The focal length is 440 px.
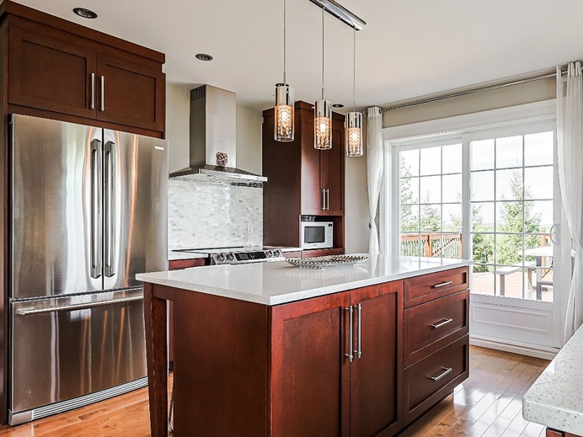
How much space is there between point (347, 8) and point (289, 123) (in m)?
0.92

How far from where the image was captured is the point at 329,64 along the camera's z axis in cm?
354

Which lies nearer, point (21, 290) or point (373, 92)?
point (21, 290)

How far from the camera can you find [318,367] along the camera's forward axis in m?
1.68

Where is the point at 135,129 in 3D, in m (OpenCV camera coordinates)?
(-1.08, -0.64, 3.29)

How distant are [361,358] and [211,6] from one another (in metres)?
2.19

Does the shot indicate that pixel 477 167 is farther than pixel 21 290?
Yes

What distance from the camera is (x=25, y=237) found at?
9.12 ft

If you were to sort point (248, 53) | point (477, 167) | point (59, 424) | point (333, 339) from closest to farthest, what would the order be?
1. point (333, 339)
2. point (59, 424)
3. point (248, 53)
4. point (477, 167)

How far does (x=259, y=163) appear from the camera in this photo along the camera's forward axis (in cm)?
494

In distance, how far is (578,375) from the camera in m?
0.64

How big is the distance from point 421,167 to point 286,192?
4.88ft

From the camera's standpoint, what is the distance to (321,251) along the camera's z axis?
4.85 m

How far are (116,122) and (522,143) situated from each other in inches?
131

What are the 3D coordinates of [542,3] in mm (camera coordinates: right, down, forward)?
(1481, -1266, 2403)

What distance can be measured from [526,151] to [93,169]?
3.47 m

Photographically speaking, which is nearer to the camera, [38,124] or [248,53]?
[38,124]

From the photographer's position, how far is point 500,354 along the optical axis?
364 cm

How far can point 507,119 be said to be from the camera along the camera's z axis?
3705 millimetres

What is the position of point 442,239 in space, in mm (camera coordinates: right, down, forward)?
(1589, 218, 4350)

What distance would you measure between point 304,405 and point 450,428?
117 cm

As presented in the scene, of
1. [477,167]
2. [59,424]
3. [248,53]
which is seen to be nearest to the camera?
[59,424]

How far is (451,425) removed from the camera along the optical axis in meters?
2.34
